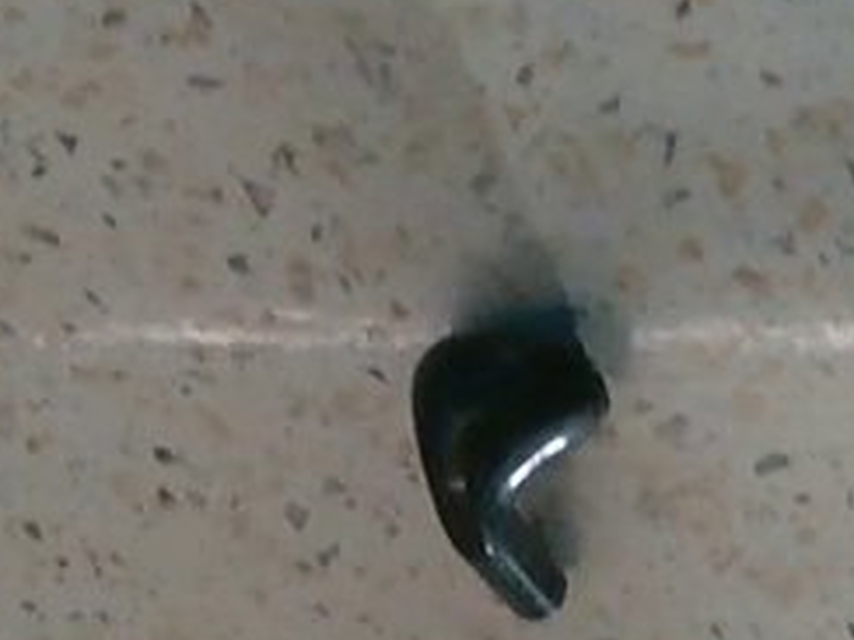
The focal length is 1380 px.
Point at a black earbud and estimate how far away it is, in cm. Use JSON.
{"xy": [505, 449], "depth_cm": 11.3}
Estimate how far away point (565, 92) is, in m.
0.107
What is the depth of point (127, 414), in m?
0.134
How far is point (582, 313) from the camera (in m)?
0.118
